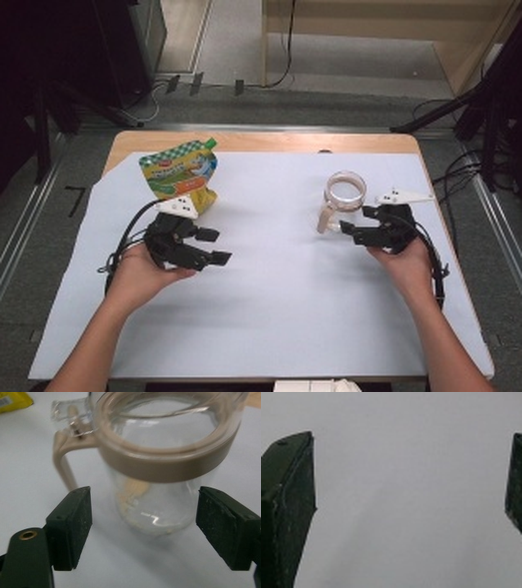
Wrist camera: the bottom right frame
Measured from the camera, the point at 357,425 is 0.220 m away.
Of the point at 275,570 and the point at 461,549, the one sitting further away is the point at 461,549.
Along the camera's viewing axis, the point at 464,425 is 0.245 m out.
The estimated depth of the point at 355,471 from the camera is 0.208 m.
From where the picture was taken, the point at 495,426 is about 0.252 m away.
